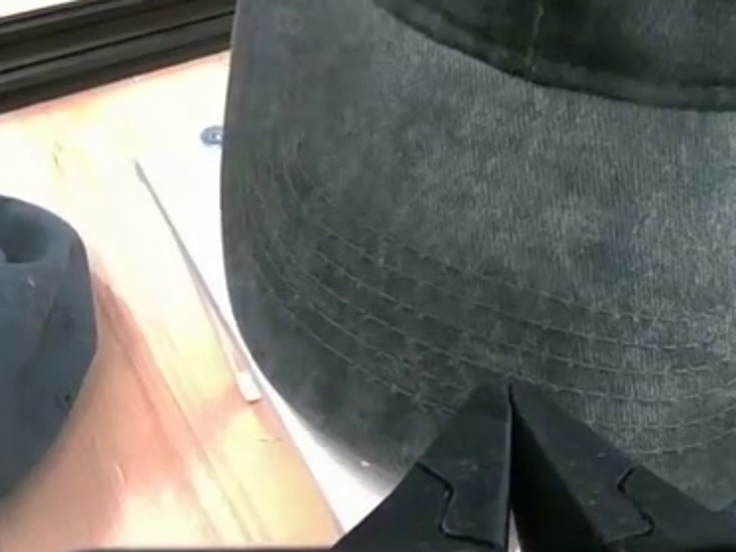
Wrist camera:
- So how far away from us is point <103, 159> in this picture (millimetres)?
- 400 millimetres
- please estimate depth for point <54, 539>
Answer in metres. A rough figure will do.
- 0.26 metres
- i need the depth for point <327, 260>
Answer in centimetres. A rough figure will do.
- 14 centimetres
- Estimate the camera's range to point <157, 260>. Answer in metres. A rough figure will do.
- 0.35 metres
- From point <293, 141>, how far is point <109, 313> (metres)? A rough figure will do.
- 0.22 metres
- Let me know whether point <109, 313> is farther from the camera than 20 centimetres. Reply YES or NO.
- YES
